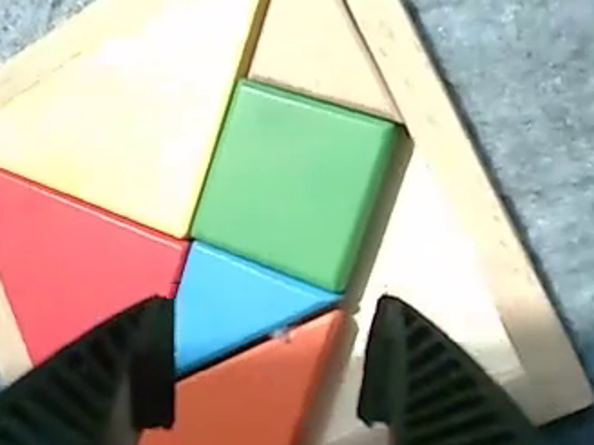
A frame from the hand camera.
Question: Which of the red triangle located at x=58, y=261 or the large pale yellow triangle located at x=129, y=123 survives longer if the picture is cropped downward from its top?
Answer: the red triangle

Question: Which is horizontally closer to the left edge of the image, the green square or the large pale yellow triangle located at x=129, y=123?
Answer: the large pale yellow triangle

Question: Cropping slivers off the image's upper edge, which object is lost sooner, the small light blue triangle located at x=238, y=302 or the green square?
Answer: the green square

